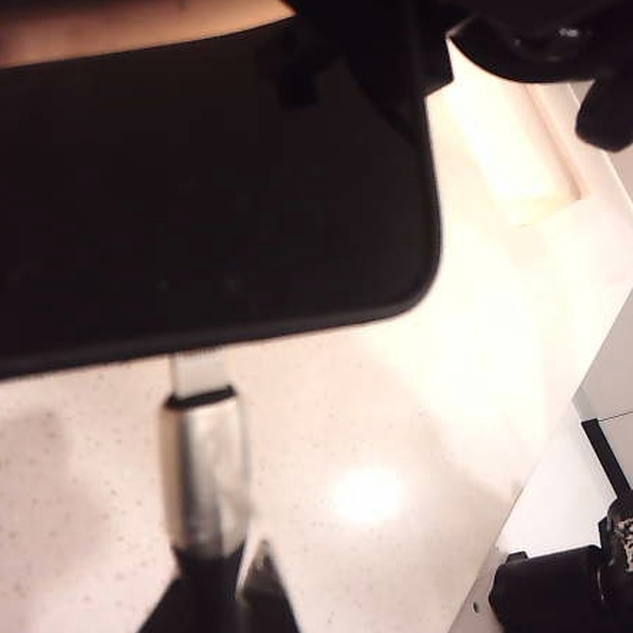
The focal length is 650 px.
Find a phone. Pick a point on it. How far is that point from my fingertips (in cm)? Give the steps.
Where the fingertips would meet: at (230, 564), depth: about 9.5 cm
Phone: at (109, 187), depth: about 6.6 cm
Ahead = object depth - fingertip depth = 6.6 - 9.5 = -2.9 cm
Right of the fingertips: about -1.0 cm
Down from the fingertips: about -5.0 cm
Straight-line distance = sqrt(ahead^2 + right^2 + down^2) = sqrt((-2.9)^2 + (-1.0)^2 + (-5.0)^2) = 5.9 cm
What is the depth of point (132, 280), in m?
0.066
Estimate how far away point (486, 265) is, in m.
0.468
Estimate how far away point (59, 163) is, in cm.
6.4
